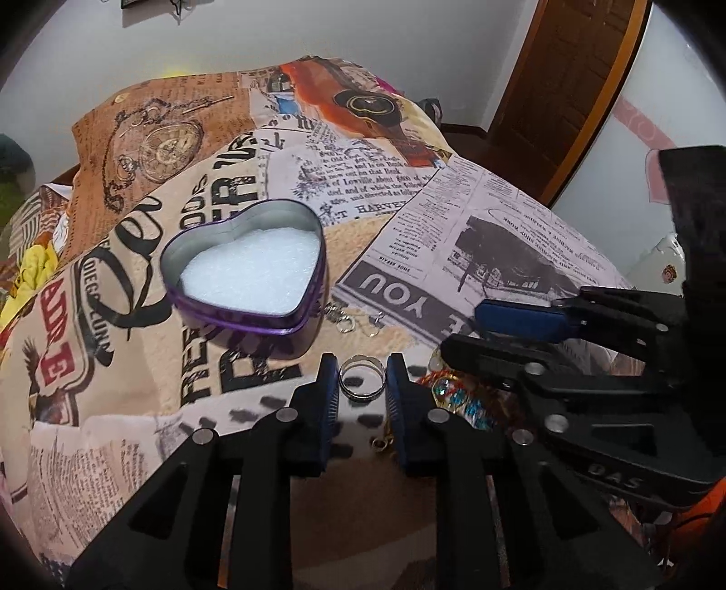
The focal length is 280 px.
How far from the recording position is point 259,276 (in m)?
0.141

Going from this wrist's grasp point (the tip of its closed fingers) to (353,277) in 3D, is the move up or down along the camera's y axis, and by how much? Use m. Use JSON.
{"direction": "up", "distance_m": 0.045}

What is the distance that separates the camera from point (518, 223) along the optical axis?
0.235 m

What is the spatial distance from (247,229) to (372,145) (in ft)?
0.644

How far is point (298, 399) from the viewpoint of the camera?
0.296 ft

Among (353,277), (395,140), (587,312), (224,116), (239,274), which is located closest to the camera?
(587,312)

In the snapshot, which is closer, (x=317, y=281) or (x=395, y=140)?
(x=317, y=281)

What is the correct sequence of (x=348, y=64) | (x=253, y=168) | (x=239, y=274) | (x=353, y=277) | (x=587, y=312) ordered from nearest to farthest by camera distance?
(x=587, y=312) → (x=239, y=274) → (x=353, y=277) → (x=253, y=168) → (x=348, y=64)

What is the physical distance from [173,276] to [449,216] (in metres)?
0.217

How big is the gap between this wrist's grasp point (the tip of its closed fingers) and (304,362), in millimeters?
30

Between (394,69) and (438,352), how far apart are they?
1684 millimetres

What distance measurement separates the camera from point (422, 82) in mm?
1342

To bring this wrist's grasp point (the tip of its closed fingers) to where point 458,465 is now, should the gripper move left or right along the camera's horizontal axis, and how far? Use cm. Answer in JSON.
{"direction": "right", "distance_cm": 2.4}

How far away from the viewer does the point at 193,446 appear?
0.059 metres

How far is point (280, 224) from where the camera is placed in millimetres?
172

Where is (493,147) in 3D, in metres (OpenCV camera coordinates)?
(1.011, -1.123, 1.784)

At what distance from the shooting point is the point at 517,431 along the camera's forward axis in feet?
0.219

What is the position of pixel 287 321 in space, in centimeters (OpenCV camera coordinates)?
(-3.3, 1.2, 11.7)

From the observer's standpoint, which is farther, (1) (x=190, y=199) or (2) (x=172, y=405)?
(1) (x=190, y=199)

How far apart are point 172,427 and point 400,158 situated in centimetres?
30.9

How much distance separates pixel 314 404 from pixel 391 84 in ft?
5.732

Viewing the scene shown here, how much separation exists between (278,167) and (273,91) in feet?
1.550

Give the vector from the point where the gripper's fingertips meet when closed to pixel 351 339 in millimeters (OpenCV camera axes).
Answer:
(-6, -9, 21)

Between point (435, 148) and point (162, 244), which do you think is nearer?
point (162, 244)

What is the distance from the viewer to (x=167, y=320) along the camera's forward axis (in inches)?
5.83

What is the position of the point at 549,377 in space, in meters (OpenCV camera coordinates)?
(0.066, 0.030, 0.080)

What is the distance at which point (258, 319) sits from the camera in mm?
115
